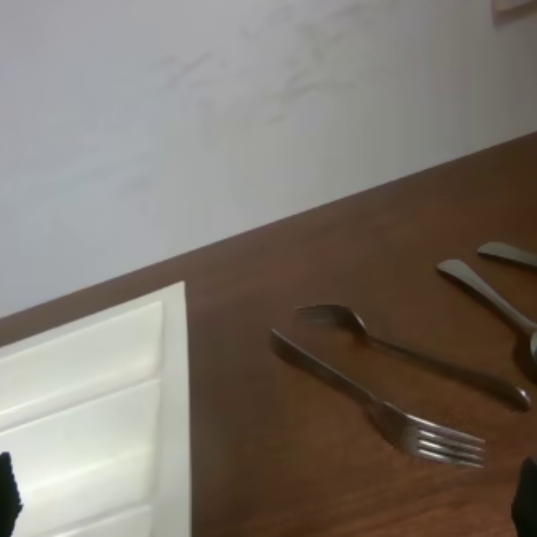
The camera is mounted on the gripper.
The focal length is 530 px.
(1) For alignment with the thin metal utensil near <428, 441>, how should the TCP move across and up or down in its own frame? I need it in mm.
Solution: 93 mm right / 128 mm down
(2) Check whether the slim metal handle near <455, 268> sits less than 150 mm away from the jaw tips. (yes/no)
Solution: No
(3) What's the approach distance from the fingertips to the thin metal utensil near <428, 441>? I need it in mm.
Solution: 159 mm
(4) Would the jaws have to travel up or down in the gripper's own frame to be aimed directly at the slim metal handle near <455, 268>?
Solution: Down
